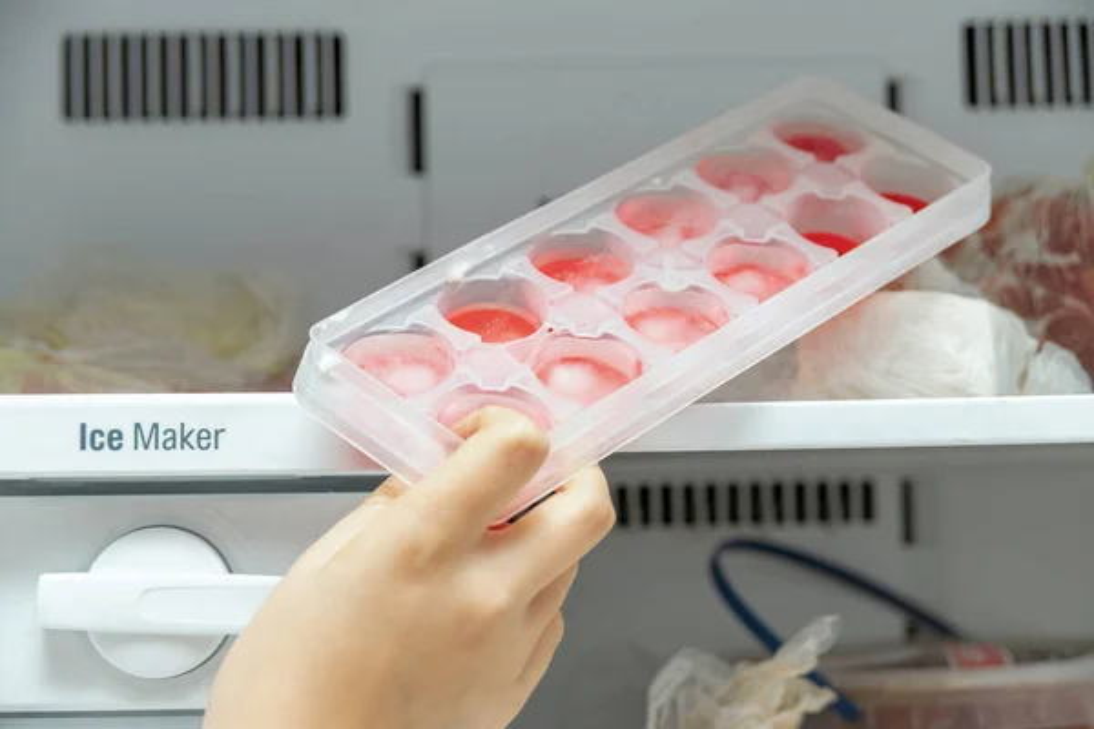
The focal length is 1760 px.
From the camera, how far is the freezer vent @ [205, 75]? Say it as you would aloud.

Eighty-nine centimetres

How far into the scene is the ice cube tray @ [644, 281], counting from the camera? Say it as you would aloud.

Seventy-one centimetres

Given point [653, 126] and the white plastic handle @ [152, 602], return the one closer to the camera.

The white plastic handle @ [152, 602]

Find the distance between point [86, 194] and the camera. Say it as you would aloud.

Eighty-nine centimetres

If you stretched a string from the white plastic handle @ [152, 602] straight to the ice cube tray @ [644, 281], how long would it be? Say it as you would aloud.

Twenty-three centimetres

